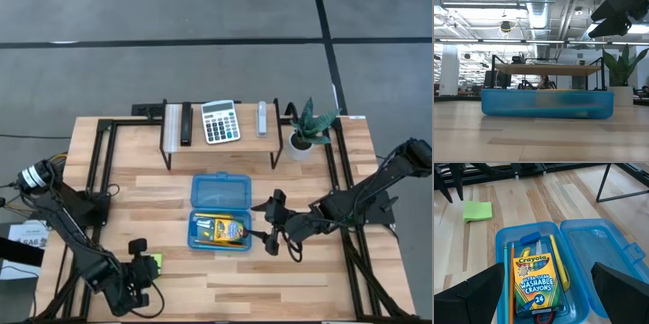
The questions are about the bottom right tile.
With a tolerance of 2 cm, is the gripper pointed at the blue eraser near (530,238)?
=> No
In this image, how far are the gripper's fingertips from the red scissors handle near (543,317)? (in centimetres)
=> Approximately 16.3 cm
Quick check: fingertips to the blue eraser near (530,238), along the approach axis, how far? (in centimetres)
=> Approximately 23.2 cm
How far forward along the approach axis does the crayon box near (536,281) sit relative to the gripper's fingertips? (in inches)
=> Approximately 4.3 in
